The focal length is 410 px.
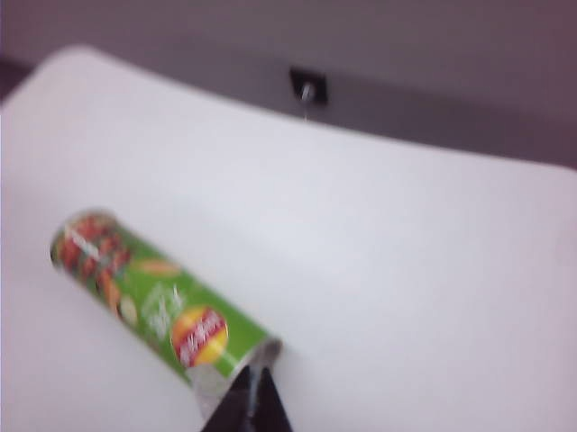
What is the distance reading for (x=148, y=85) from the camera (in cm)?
54.7

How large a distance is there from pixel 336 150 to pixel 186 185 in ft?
0.56

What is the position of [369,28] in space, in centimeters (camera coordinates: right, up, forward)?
(13.2, 32.7, 72.2)

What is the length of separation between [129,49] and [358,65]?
0.70 meters

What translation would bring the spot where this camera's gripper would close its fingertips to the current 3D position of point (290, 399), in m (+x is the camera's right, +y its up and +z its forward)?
(0.007, -0.111, 0.233)

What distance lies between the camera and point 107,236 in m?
0.35

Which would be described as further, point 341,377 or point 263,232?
point 263,232

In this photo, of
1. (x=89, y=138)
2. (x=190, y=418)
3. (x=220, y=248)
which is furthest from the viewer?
(x=89, y=138)

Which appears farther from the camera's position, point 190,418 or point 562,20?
point 562,20

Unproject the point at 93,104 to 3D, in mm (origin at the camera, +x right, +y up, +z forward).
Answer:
(-263, 145, 541)

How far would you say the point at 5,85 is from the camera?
160.0 centimetres

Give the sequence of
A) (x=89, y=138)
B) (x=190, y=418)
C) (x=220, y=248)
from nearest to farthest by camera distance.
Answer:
(x=190, y=418)
(x=220, y=248)
(x=89, y=138)

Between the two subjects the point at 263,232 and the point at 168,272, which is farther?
the point at 263,232

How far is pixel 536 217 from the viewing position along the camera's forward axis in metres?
0.38

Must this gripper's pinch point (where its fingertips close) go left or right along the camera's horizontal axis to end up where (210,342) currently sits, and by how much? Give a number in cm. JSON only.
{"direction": "left", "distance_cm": 5.0}

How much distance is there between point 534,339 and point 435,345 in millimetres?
78

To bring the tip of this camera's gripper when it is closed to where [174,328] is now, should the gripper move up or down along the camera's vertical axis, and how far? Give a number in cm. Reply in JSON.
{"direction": "down", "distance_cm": 4.6}

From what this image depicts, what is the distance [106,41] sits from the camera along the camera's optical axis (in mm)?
1166

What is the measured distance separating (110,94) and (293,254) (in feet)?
1.15

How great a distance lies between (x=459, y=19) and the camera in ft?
2.07

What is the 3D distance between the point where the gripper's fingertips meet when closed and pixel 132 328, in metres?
0.26

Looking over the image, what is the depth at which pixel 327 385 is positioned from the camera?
0.33 m

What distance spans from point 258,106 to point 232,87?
0.08 metres

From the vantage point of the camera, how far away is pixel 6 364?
37.4cm

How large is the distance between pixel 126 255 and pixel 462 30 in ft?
1.96

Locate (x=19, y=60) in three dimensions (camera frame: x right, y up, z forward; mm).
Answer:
(-1049, 590, 1568)

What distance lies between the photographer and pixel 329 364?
1.112ft
